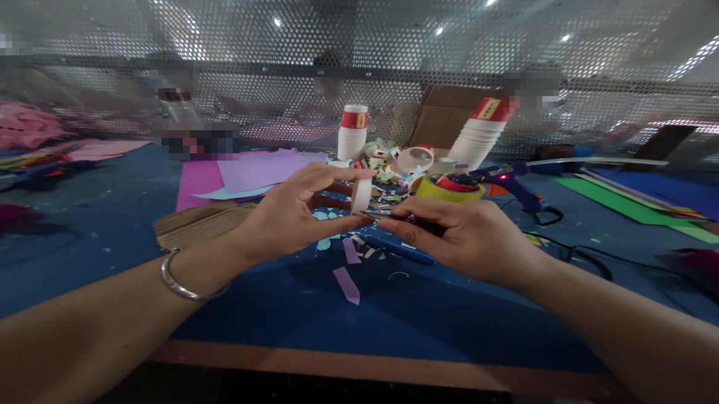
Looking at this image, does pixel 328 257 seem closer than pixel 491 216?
No

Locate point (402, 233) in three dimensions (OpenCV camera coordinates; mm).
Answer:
(36, 35, 169)

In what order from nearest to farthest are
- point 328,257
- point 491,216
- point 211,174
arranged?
point 491,216 → point 328,257 → point 211,174

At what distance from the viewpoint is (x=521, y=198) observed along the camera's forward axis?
1.009ft

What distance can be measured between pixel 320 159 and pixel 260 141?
255mm

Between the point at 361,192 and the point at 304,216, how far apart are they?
0.058 meters

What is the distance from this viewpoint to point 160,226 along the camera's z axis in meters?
0.244

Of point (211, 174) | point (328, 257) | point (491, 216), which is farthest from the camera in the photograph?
point (211, 174)

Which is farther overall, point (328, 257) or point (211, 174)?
point (211, 174)

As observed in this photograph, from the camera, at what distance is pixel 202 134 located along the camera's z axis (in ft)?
1.485

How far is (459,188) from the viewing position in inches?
12.70

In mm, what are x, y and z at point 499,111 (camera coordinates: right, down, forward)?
(254, -220, 373)

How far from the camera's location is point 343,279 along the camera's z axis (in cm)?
22.2

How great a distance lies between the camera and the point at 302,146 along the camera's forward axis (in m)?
0.586

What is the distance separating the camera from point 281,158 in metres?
0.482

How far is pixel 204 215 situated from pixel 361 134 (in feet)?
1.314

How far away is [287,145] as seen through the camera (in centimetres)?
58.6

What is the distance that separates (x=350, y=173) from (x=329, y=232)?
7.3 cm

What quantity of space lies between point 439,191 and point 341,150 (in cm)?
29.3

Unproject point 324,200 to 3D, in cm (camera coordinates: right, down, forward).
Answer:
(-4.1, -0.3, 21.7)

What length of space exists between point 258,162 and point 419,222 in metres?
0.437

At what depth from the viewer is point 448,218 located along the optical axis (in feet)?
0.517
